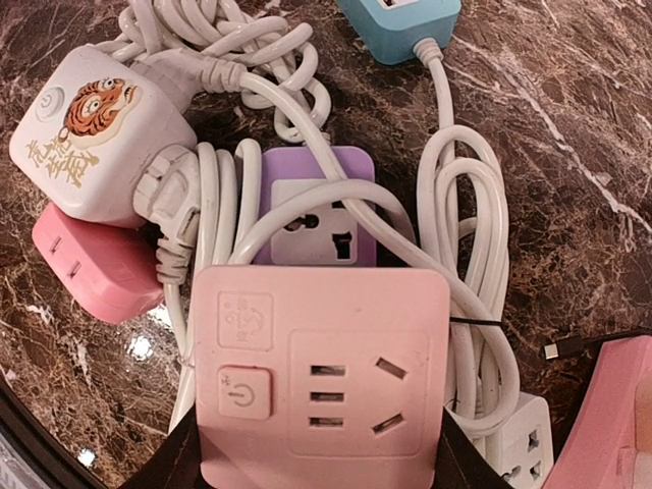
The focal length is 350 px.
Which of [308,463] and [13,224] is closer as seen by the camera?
[308,463]

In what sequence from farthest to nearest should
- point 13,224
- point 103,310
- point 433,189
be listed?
point 13,224 > point 433,189 > point 103,310

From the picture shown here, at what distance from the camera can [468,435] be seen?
72mm

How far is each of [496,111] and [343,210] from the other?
109 mm

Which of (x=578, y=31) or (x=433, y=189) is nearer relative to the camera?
(x=433, y=189)

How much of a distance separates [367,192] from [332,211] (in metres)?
0.016

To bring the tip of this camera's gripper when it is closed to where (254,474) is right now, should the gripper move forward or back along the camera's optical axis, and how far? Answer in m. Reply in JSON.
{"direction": "back", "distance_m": 0.020}

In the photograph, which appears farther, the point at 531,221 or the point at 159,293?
the point at 531,221

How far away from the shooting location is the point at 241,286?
7.7 cm

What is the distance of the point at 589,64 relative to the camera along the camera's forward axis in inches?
6.15

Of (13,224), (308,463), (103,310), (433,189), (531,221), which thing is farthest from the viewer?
(13,224)

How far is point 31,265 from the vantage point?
18.4cm

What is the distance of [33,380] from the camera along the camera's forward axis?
180 millimetres

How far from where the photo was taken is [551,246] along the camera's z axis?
0.508 feet

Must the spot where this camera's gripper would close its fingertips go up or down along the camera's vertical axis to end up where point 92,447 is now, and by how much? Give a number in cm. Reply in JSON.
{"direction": "down", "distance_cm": 8.3}

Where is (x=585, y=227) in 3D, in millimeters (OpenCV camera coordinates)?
(148, -10, 153)

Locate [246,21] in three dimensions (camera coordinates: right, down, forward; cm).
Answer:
(-3.5, -11.0, 14.6)

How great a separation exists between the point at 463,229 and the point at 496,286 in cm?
3.9

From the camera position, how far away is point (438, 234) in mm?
129

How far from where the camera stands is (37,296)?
0.596 ft

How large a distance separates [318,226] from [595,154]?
0.170 meters

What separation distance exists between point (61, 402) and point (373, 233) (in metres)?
0.229

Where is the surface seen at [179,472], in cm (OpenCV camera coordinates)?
(-3.4, 5.6, 6.9)

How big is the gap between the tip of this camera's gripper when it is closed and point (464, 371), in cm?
5.6

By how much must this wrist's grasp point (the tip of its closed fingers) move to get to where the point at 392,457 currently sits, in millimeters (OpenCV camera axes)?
(18, -1, -22)

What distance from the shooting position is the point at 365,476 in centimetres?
7.1

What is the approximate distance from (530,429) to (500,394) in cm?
4.0
